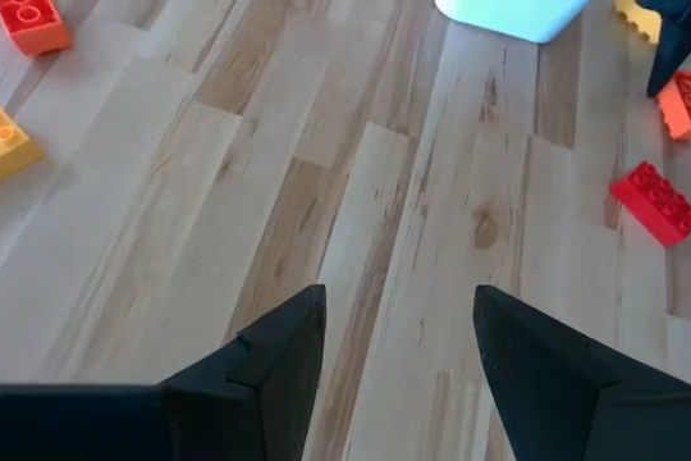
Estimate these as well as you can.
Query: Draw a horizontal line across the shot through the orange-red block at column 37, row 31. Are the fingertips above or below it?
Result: below
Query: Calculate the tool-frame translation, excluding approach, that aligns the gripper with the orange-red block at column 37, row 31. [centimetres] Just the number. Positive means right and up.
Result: -23.2, 8.9
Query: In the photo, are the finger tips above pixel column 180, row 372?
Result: yes
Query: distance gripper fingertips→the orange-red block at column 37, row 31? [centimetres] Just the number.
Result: 32.3
